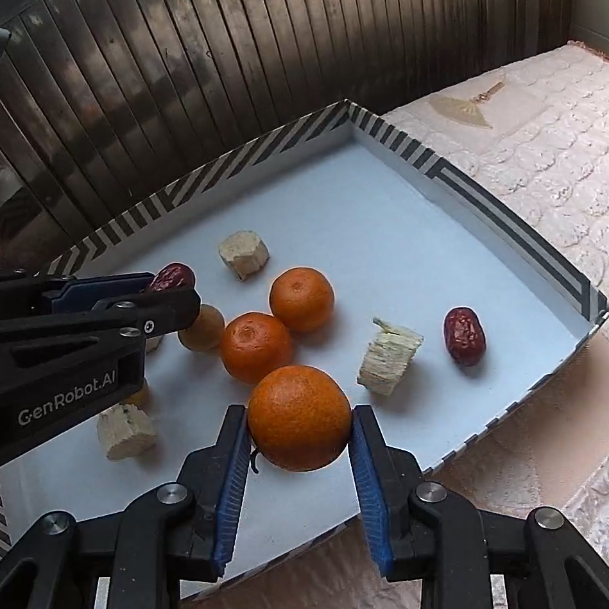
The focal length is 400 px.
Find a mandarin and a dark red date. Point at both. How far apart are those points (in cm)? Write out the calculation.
Mandarin: pixel (297, 413), depth ~ 10.6 cm
Dark red date: pixel (465, 335), depth ~ 16.7 cm
Offset across the image ~ 7.9 cm
Depth offset = 16.7 - 10.6 = 6.1 cm
Total distance = sqrt(offset across the image**2 + depth offset**2) = sqrt(7.9**2 + 6.1**2) = 10.0 cm
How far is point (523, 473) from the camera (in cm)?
14.4
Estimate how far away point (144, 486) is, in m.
0.18
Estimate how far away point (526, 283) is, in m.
0.19
